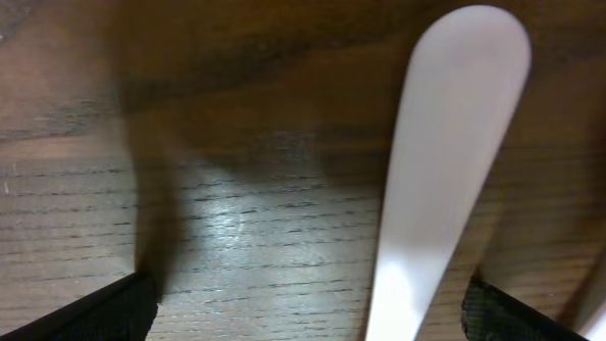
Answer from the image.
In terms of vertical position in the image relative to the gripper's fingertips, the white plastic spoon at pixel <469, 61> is further up.
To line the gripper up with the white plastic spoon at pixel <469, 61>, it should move 3.1 cm to the right and 6.6 cm up.
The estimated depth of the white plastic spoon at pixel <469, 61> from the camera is 6.3 cm.
